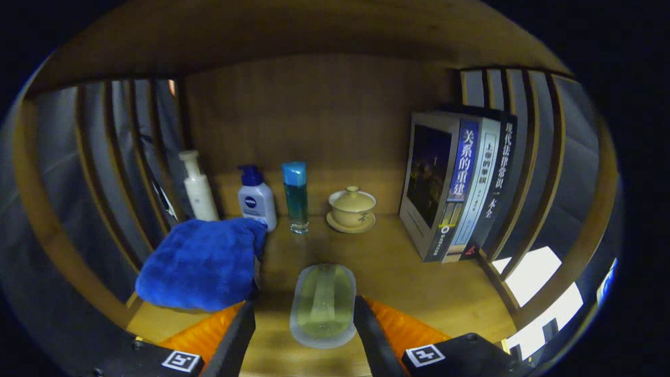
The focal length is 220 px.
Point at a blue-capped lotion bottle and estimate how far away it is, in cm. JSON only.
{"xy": [256, 197], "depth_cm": 36.7}
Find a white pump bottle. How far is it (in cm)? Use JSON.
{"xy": [200, 187], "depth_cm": 37.8}
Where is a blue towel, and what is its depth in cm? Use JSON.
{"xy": [202, 264], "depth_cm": 22.7}
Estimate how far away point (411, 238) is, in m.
0.325
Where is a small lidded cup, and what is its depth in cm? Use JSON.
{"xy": [351, 208], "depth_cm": 34.6}
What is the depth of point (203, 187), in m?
0.383
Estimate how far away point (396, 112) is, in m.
0.313
